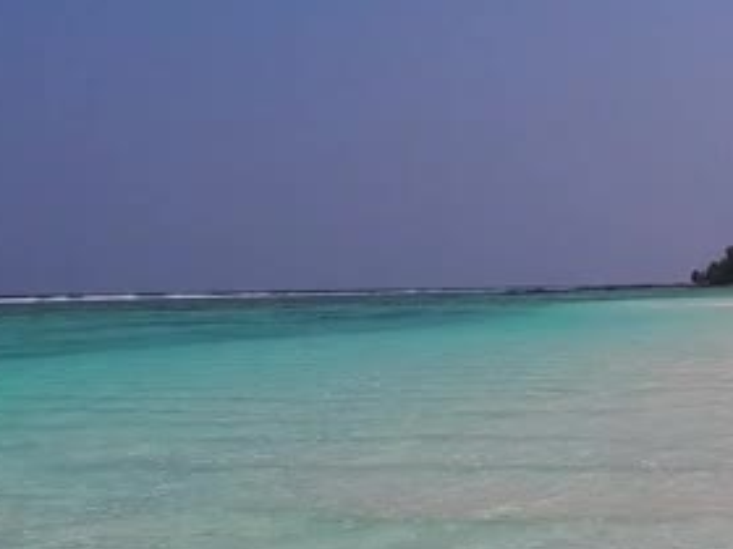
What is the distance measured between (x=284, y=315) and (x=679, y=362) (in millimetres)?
41499

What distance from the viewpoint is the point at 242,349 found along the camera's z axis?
28129mm

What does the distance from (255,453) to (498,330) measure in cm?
2556

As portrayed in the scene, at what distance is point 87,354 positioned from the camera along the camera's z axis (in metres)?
27.2

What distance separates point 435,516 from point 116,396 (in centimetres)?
953

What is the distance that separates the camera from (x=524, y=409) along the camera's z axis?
1332cm

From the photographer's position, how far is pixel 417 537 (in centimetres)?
692

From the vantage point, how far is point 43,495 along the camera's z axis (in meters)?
8.46

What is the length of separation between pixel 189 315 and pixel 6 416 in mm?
50686

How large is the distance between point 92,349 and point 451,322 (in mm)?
17112

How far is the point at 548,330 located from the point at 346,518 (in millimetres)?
27496

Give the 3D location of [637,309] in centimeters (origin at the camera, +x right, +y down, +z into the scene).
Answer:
(951, 124, 5461)

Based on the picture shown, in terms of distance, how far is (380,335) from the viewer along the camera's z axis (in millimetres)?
33827

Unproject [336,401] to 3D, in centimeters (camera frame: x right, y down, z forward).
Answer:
(-29, 122, 1484)

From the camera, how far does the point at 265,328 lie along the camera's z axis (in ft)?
137

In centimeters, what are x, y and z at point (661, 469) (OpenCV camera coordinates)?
(169, 112, 896)

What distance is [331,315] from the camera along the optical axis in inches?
2370

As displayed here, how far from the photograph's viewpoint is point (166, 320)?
180 feet
